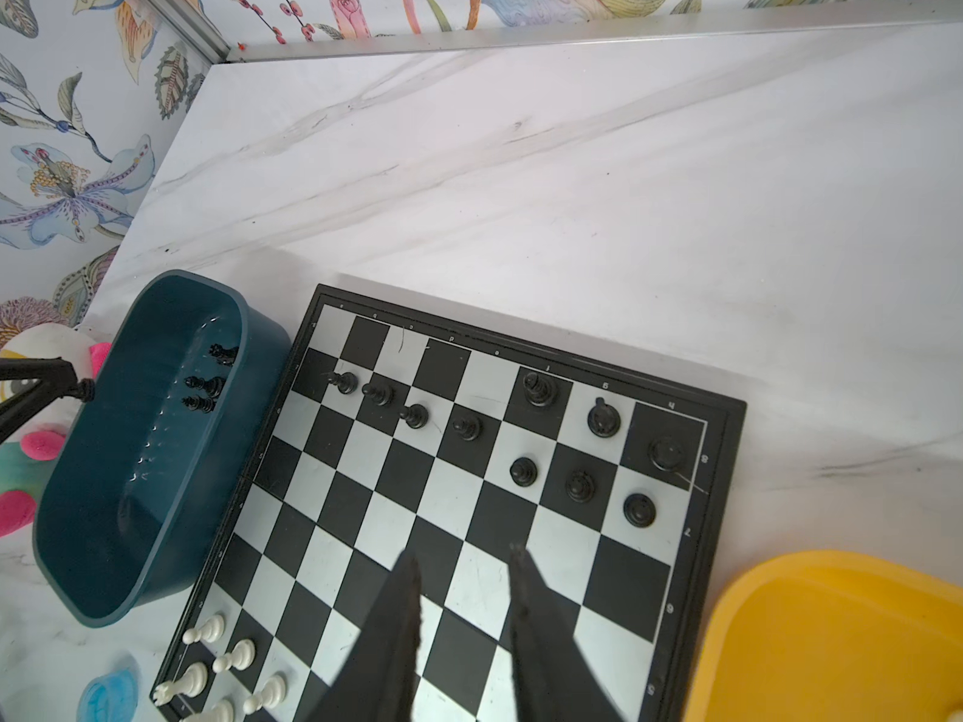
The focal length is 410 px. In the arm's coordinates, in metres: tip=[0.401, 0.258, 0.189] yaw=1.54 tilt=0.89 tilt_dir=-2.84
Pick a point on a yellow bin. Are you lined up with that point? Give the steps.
Yellow bin: pixel (776, 623)
Where the gripper would land, going straight down: (558, 528)
Error right in the picture ≈ 0.097 m
Error up in the picture ≈ -0.039 m
Picture right, in the arm's axes = (cos(yaw), sin(yaw)) = (cos(1.54), sin(1.54)) = (0.031, 1.000)
Picture up, in the arm's axes = (-sin(yaw), cos(yaw)) = (-1.000, 0.031)
Move = error right × picture right + error up × picture up = 0.097 × (0.031, 1.000) + (-0.039) × (-1.000, 0.031) = (0.042, 0.096) m
New position = tip + move = (0.401, 0.258) + (0.042, 0.096) = (0.443, 0.354) m
Length of the move = √(0.042² + 0.096²) = 0.105 m
Lined up (within 0.02 m)? 0.105 ≥ 0.02, so no
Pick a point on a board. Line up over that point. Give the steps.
Board: pixel (722, 471)
Where the gripper would land, going straight down: (558, 528)
Error right in the picture ≈ 0.085 m
Error up in the picture ≈ 0.027 m
Picture right, in the arm's axes = (cos(yaw), sin(yaw)) = (cos(1.54), sin(1.54)) = (0.031, 1.000)
Picture up, in the arm's axes = (-sin(yaw), cos(yaw)) = (-1.000, 0.031)
Move = error right × picture right + error up × picture up = 0.085 × (0.031, 1.000) + 0.027 × (-1.000, 0.031) = (-0.024, 0.086) m
New position = tip + move = (0.401, 0.258) + (-0.024, 0.086) = (0.377, 0.344) m
Length of the move = √((-0.024)² + 0.086²) = 0.089 m
Lined up to begin with (within 0.02 m)? 0.089 ≥ 0.02, so no
